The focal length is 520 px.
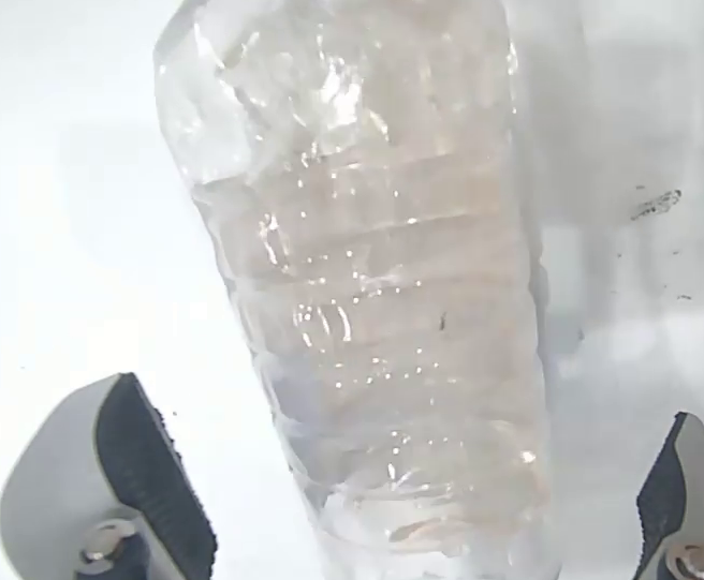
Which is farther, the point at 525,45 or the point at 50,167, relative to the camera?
the point at 50,167

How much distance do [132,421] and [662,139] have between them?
0.140 metres

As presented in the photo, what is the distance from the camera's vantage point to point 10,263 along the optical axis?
0.171m

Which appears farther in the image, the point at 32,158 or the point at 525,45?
the point at 32,158

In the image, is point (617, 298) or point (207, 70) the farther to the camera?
point (617, 298)

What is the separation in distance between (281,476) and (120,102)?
0.123 meters

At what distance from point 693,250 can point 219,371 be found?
0.145 m

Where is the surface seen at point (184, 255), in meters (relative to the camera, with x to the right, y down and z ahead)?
(-0.049, -0.009, 0.160)

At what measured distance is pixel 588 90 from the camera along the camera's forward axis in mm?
127

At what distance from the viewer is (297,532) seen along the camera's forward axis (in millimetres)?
185

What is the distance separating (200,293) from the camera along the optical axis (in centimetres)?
16.2

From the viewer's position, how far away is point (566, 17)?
0.124 metres

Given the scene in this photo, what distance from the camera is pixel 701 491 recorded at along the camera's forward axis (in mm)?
90

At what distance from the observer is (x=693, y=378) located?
0.460 ft

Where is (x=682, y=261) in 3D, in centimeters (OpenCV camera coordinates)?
(8.9, -0.9, 13.2)

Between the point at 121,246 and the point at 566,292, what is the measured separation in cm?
13.0

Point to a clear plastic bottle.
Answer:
[365,249]

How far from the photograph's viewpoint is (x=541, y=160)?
0.133 m
